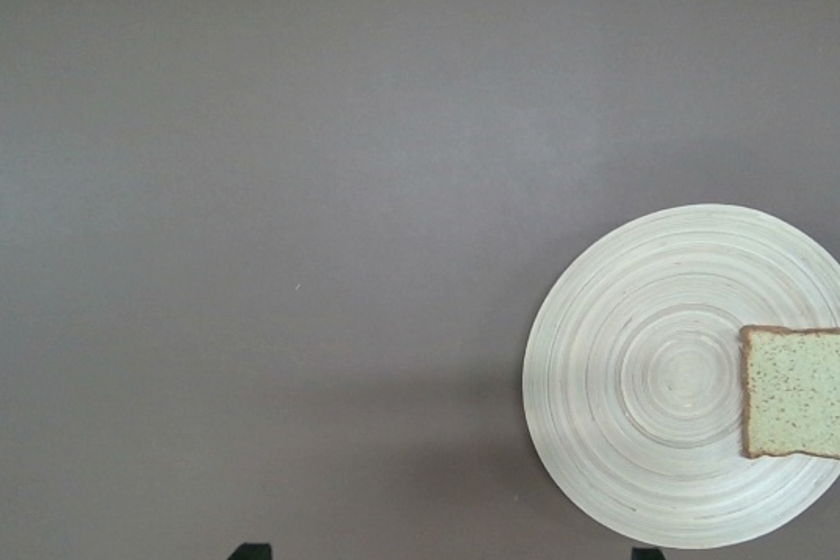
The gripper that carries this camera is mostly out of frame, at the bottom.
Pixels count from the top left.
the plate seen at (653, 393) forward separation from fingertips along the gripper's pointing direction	38.0 cm
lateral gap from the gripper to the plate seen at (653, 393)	Right by 15.4 cm
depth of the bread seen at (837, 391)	49.6 cm
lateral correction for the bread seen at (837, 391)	Right
